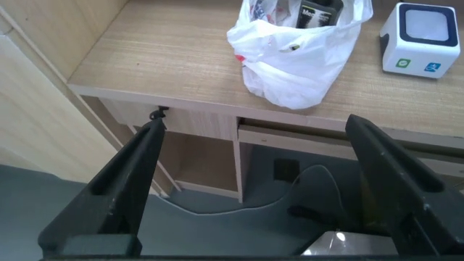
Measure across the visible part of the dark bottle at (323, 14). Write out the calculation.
Actual size ≈ 6.1 cm
Endpoints: (299, 14), (339, 14)
Size in the image = 339 - 299 = 40 px
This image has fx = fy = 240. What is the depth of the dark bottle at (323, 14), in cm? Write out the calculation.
Distance from the camera = focal length · actual size / size in the image = 240 · 6.1 / 40 = 36.6 cm
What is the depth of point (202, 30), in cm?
47.7
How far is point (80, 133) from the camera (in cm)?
55.7
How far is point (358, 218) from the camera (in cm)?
89.6
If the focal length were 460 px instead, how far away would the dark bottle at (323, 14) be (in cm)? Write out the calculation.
Distance from the camera = focal length · actual size / size in the image = 460 · 6.1 / 40 = 70.2 cm
